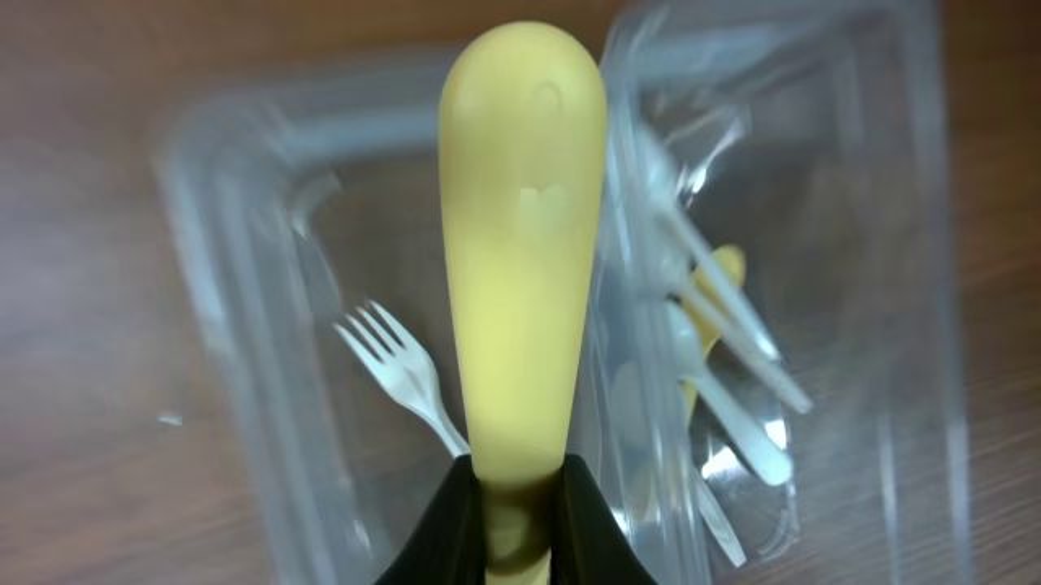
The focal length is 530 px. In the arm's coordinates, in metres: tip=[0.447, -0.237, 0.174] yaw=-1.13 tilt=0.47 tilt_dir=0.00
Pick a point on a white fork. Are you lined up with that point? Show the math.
White fork: pixel (396, 358)
Going straight down, the gripper lands at: (515, 480)
Error right in the picture ≈ -0.024 m
Error up in the picture ≈ -0.005 m (measured in the arm's xy plane; from this camera angle, the point appears above the landing spot)
Picture right, in the arm's axes = (cos(yaw), sin(yaw)) = (cos(-1.13), sin(-1.13)) = (0.427, -0.904)
Picture up, in the arm's axes = (-sin(yaw), cos(yaw)) = (0.904, 0.427)
Move = error right * picture right + error up * picture up = -0.024 * (0.427, -0.904) + (-0.005) * (0.904, 0.427) = (-0.015, 0.020) m
Target = tip + move = (0.447, -0.237) + (-0.015, 0.020) = (0.432, -0.217) m
Length of the move = sqrt((-0.015)^2 + 0.020^2) = 0.025 m
Lined up (within 0.02 m)? 0.025 >= 0.02, so no
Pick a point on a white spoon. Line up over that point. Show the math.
White spoon: pixel (768, 460)
Going straight down, the gripper lands at: (515, 480)
Error right in the picture ≈ 0.192 m
Error up in the picture ≈ -0.071 m (measured in the arm's xy plane; from this camera angle, the point appears above the landing spot)
Picture right, in the arm's axes = (cos(yaw), sin(yaw)) = (cos(-1.13), sin(-1.13)) = (0.427, -0.904)
Picture up, in the arm's axes = (-sin(yaw), cos(yaw)) = (0.904, 0.427)
Move = error right * picture right + error up * picture up = 0.192 * (0.427, -0.904) + (-0.071) * (0.904, 0.427) = (0.018, -0.204) m
Target = tip + move = (0.447, -0.237) + (0.018, -0.204) = (0.465, -0.441) m
Length of the move = sqrt(0.018^2 + (-0.204)^2) = 0.205 m
Already lined up (within 0.02 m)? 0.205 >= 0.02, so no
